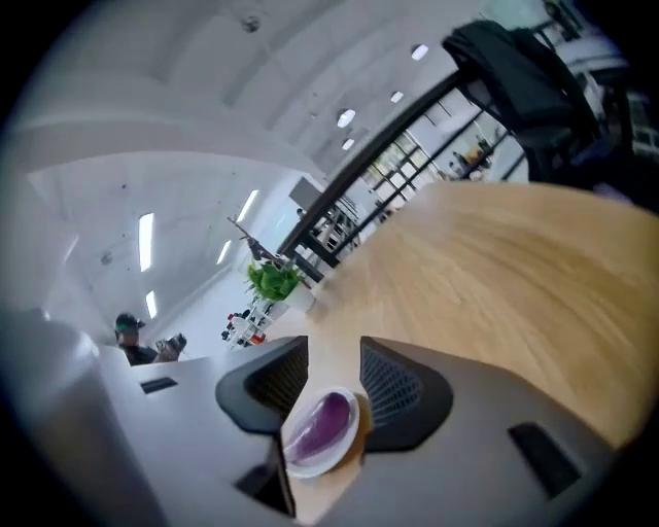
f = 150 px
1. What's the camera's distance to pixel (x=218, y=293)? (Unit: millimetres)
5780
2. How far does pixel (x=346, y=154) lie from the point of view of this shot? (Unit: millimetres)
6527
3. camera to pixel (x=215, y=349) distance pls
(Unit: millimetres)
4474
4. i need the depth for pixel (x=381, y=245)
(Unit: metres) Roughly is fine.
0.49
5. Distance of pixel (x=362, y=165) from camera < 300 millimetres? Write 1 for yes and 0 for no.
0
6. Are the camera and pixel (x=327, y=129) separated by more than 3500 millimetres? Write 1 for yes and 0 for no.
1
